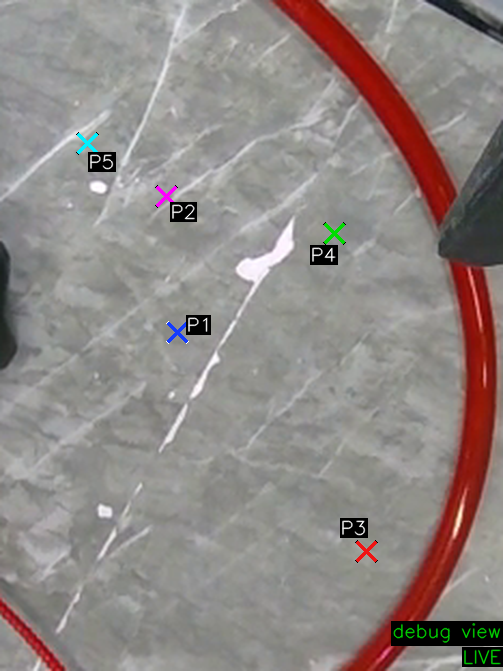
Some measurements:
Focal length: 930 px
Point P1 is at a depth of 42 centimetres.
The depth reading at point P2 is 42 centimetres.
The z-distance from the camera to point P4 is 40 centimetres.
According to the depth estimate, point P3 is 38 centimetres from the camera.
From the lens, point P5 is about 44 centimetres away.
